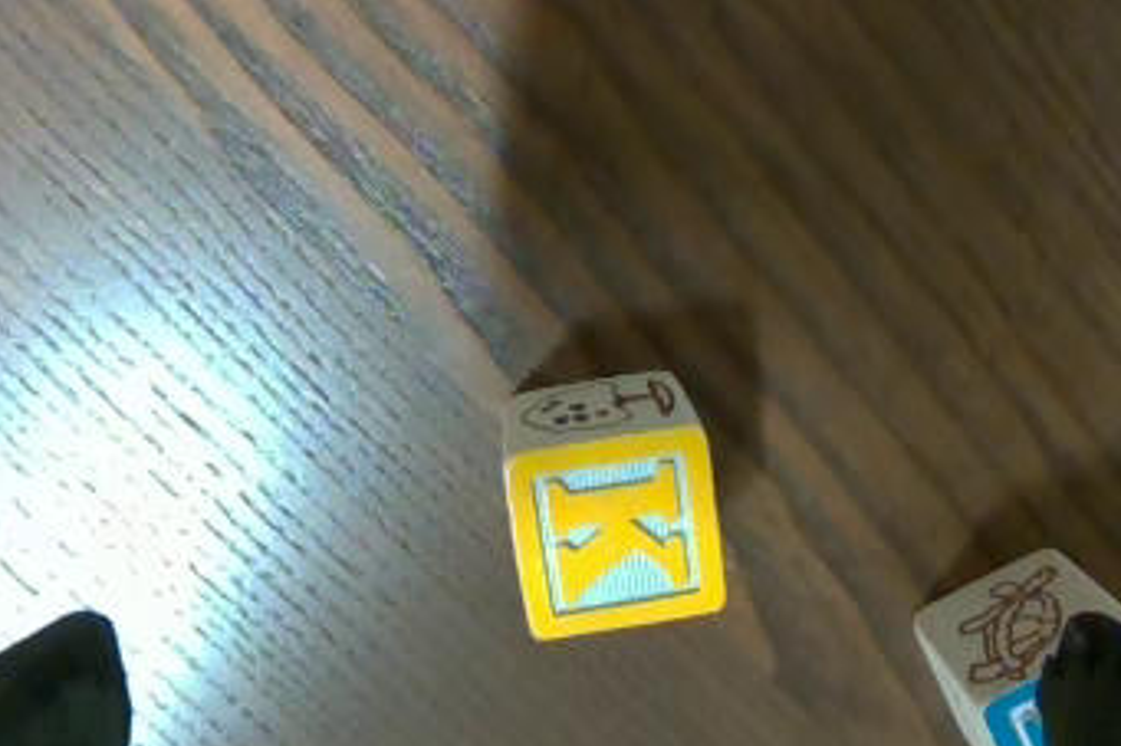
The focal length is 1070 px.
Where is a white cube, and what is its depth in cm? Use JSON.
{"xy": [987, 629], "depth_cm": 18.3}
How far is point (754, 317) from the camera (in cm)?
18.2
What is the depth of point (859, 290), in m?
0.182
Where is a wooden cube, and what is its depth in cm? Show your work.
Location: (609, 474)
Edges: (593, 384), (630, 624)
Span in pixels = √((630 − 593)² + (624 − 384)²) = 243 px
Actual span ≈ 3.8 cm
Depth = focal length × actual span / span in pixels = 1070 × 3.8 / 243 = 16.7 cm
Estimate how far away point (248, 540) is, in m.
0.184
